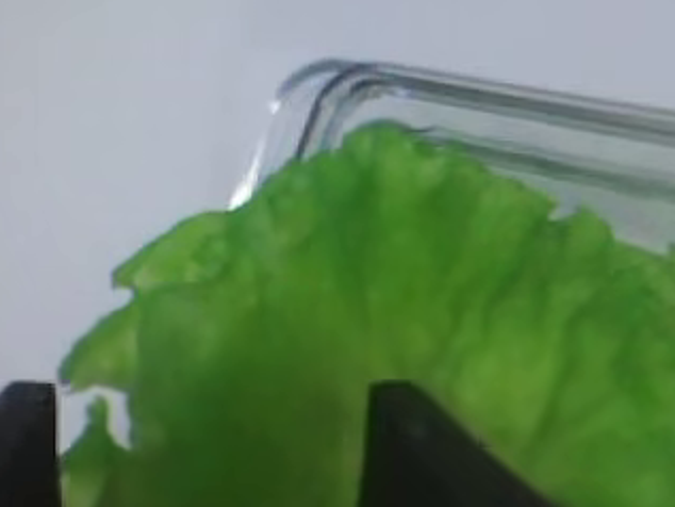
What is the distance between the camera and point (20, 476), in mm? 97mm
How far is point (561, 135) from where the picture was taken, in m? 0.148m
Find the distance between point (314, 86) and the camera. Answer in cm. 15.8cm
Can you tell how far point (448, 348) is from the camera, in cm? 15.7cm
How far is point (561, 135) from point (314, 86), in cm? 3.6cm
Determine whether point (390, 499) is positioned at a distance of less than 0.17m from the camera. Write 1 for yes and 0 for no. 1
